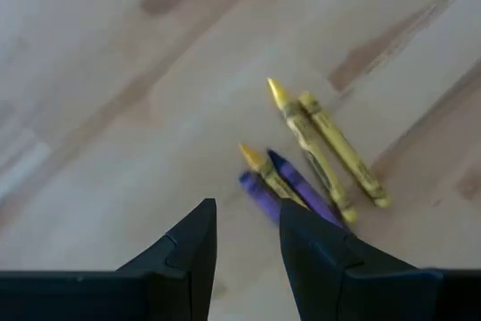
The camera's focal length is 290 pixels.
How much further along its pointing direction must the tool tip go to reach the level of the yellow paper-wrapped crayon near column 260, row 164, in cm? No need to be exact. Roughly 6 centimeters.
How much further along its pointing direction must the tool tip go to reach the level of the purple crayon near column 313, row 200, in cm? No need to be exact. Roughly 5 centimeters.
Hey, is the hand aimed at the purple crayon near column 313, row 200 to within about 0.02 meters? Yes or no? No.
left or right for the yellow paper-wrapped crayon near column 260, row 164 Hmm, right.
